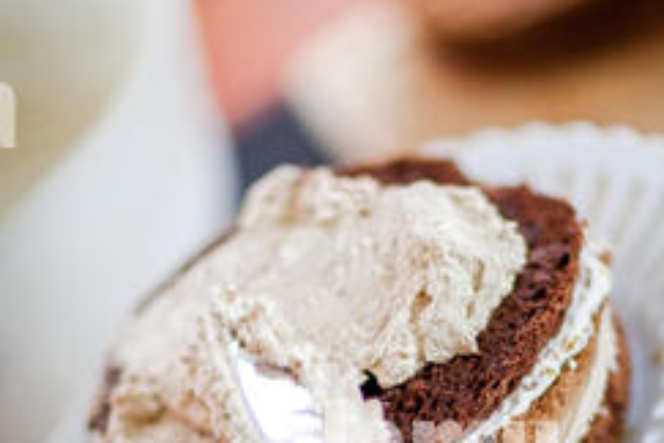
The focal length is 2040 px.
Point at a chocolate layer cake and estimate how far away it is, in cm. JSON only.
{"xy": [386, 340], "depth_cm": 64.9}
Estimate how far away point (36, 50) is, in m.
0.963
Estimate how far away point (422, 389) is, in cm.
64.8
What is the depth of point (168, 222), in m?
0.915
